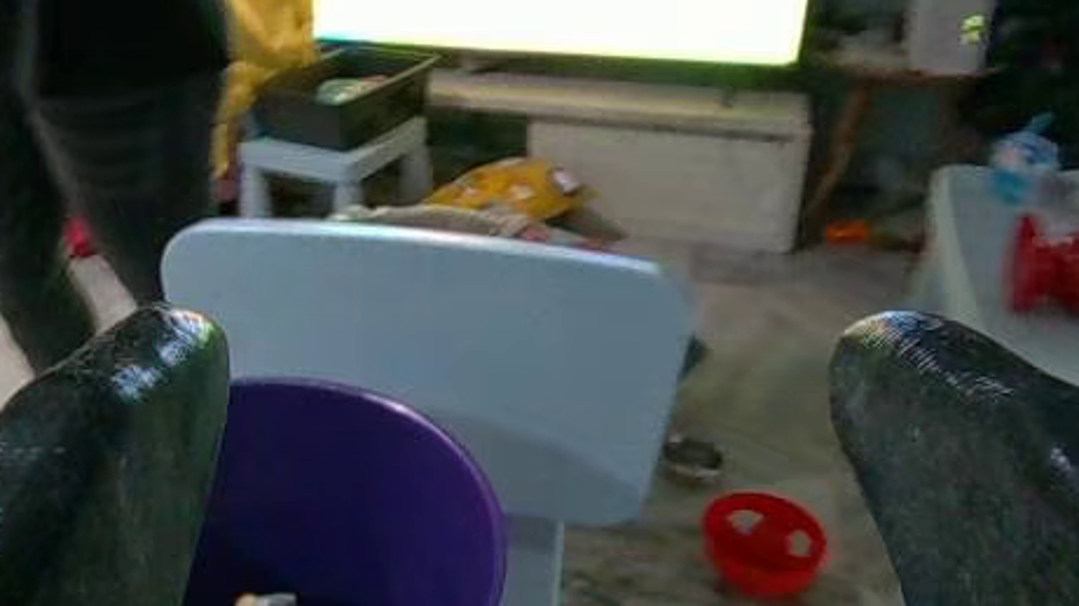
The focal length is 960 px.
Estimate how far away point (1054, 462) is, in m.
0.07
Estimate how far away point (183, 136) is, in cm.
92.7
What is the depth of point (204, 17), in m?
0.90
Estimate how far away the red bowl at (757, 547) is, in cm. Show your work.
Actual size ≈ 14.3 cm
Opposite edges: (705, 547), (827, 547)
Size in pixels = 827 - 705 = 122 px
Distance from the camera = focal length * actual size / size in pixels = 960 * 14.3 / 122 = 112.5 cm
